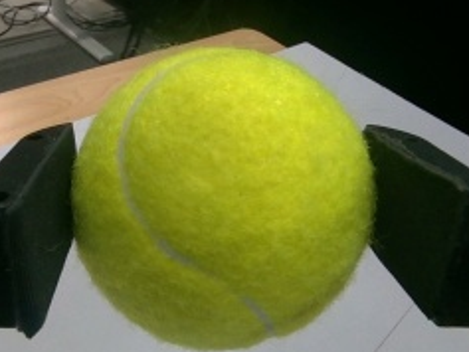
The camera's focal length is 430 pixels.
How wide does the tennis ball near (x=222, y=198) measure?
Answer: 6.9 centimetres.
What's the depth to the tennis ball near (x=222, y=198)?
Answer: 8.4 centimetres.
